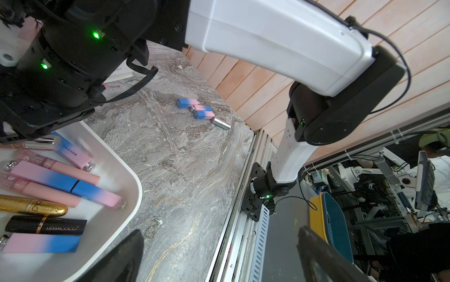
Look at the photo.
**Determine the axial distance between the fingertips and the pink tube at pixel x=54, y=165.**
144 millimetres along the approach axis.

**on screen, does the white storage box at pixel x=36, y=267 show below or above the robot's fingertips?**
The white storage box at pixel x=36, y=267 appears below the robot's fingertips in the photo.

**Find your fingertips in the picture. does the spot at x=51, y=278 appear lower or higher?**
In the picture, the spot at x=51, y=278 appears lower than the fingertips.

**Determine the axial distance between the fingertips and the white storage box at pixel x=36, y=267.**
55 millimetres along the approach axis.

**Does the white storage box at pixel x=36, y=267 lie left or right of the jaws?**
For the white storage box at pixel x=36, y=267, it's left.

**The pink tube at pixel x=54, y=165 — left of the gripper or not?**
yep

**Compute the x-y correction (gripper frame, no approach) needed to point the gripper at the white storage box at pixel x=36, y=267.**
The in-plane displacement from the gripper axis to the white storage box at pixel x=36, y=267 amounts to 246 millimetres to the left and 143 millimetres down.

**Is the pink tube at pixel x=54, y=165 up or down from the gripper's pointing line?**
In the gripper's frame, the vertical direction toward the pink tube at pixel x=54, y=165 is down.

